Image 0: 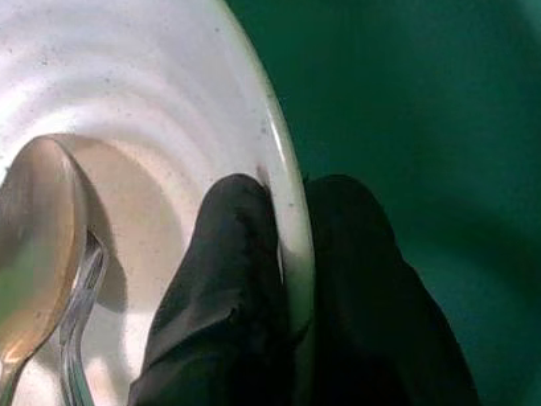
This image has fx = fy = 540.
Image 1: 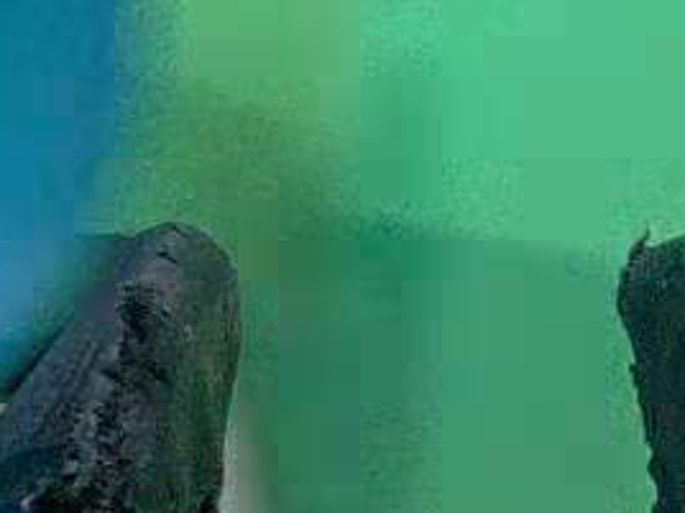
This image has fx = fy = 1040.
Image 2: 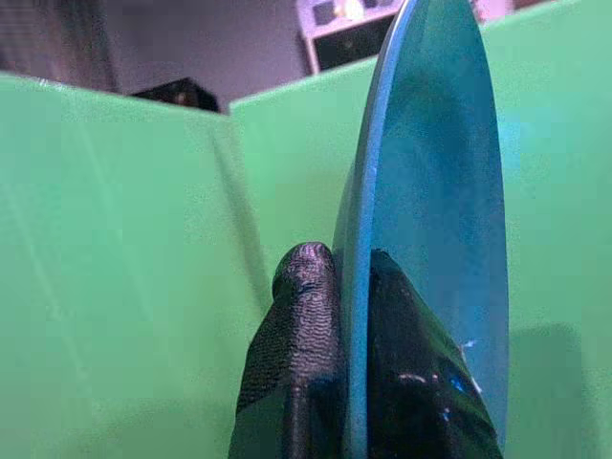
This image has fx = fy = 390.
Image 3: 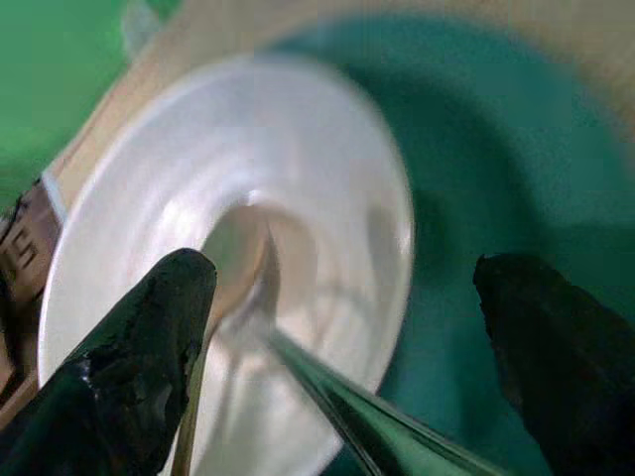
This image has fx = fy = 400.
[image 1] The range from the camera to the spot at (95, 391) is 7.0 centimetres.
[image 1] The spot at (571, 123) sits 31.0 centimetres from the camera.
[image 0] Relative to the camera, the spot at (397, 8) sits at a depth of 11.7 centimetres.
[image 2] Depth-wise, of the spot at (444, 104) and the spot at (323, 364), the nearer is the spot at (323, 364).
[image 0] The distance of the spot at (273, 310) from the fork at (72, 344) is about 8.7 centimetres.
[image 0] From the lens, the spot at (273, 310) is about 6.7 centimetres away.
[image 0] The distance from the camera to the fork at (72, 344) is 13.4 centimetres.
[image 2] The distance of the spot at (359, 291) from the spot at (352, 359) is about 1.1 centimetres.
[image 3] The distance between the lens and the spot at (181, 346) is 7.9 centimetres.
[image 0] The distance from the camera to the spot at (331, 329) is 6.5 centimetres.
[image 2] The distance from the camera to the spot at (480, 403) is 6.3 centimetres.
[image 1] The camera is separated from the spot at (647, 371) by 9.6 centimetres.
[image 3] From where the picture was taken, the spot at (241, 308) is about 16.9 centimetres away.
